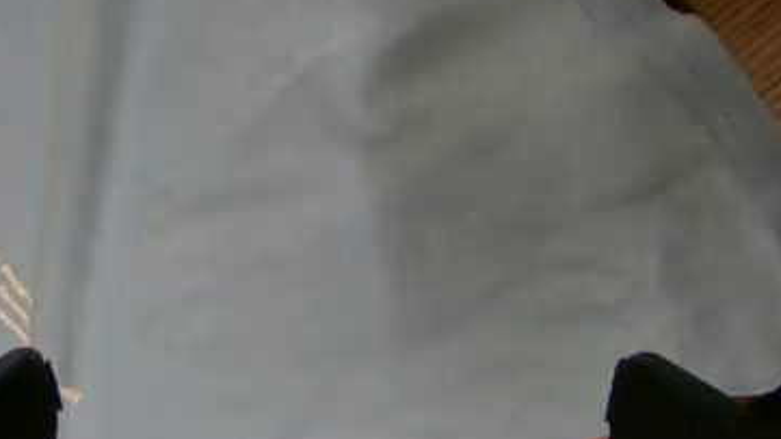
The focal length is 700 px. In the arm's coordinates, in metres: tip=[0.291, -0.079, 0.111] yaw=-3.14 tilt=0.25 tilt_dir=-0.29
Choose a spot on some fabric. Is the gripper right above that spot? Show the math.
Fabric: at (180, 76)
Going straight down, the gripper lands at: (433, 113)
Error right in the picture: about -0.080 m
Error up in the picture: about 0.005 m
Picture right, in the arm's axes = (cos(yaw), sin(yaw)) = (cos(-3.14), sin(-3.14)) = (-1.000, -0.002)
Picture up, in the arm's axes = (-sin(yaw), cos(yaw)) = (0.002, -1.000)
Move = error right * picture right + error up * picture up = -0.080 * (-1.000, -0.002) + 0.005 * (0.002, -1.000) = (0.080, -0.005) m
Target = tip + move = (0.291, -0.079) + (0.080, -0.005) = (0.371, -0.084) m
Distance to move = sqrt(0.080^2 + (-0.005)^2) = 0.080 m
Lined up (within 0.02 m)? 0.080 >= 0.02, so no
